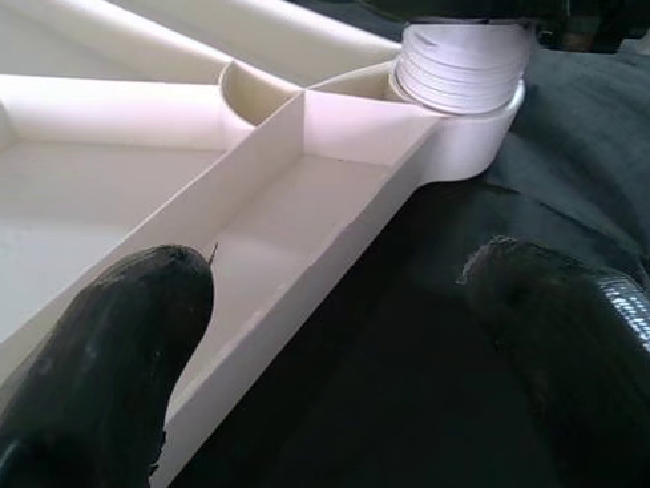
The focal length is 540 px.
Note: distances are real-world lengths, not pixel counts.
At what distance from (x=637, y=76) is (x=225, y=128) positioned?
25.9 centimetres

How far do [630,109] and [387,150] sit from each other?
164mm

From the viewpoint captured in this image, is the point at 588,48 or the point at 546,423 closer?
the point at 546,423

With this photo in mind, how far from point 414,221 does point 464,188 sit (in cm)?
3.6

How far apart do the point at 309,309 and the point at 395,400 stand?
4.6cm

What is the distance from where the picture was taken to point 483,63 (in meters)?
0.206

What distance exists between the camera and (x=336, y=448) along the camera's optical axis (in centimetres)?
17.9

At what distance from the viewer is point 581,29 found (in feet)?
0.569

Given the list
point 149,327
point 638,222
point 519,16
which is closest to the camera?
point 149,327

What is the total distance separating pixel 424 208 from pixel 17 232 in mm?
178

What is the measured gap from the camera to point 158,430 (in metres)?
0.077

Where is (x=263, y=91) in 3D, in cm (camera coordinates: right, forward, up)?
(-2.8, 24.4, 7.0)

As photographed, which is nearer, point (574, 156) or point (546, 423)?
point (546, 423)

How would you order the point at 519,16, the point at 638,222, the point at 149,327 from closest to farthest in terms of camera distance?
the point at 149,327
the point at 519,16
the point at 638,222

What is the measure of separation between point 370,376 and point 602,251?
12.4 cm

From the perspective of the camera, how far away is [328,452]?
0.178 metres

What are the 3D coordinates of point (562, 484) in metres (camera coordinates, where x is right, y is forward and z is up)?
(0.033, 0.076, -0.033)

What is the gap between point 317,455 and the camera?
6.97 inches

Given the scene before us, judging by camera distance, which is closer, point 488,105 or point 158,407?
point 158,407

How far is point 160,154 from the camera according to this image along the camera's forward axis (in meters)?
0.240

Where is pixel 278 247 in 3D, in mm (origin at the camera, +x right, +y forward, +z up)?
(-19, 216, -1)

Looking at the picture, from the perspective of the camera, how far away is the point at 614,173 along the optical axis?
10.86 inches

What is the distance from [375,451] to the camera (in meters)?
0.180
